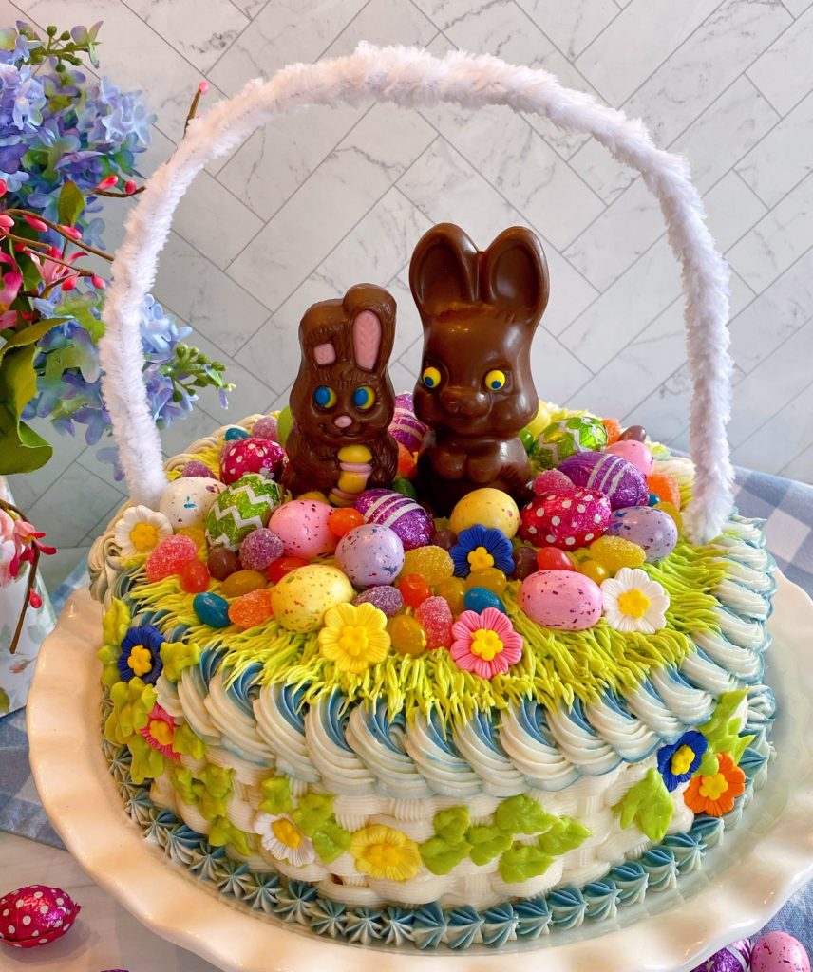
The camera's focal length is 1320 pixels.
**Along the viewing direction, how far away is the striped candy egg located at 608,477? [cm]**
roughly 53.3 cm

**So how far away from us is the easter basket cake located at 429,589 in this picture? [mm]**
roughly 491 mm

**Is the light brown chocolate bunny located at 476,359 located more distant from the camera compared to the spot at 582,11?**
no

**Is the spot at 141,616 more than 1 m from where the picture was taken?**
no

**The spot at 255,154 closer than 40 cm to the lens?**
no

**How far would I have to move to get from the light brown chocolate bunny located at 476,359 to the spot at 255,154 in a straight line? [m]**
roughly 0.257 m

